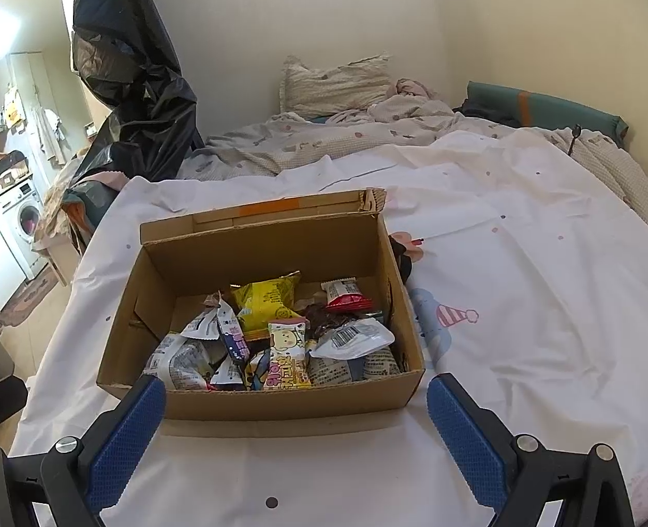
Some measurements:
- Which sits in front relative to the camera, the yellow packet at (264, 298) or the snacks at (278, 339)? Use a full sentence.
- Of the yellow packet at (264, 298) and the snacks at (278, 339), the lower depth value goes to the snacks.
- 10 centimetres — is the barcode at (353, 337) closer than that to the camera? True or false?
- false
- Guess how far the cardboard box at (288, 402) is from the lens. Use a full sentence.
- The range from the camera to the cardboard box at (288, 402) is 23.3 centimetres.
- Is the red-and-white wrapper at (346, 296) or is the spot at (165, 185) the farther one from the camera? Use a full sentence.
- Comparing the spot at (165, 185) and the red-and-white wrapper at (346, 296), the more distant object is the spot at (165, 185).
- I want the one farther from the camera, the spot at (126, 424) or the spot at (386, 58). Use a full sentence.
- Out of the spot at (126, 424) and the spot at (386, 58), the one further from the camera is the spot at (386, 58).
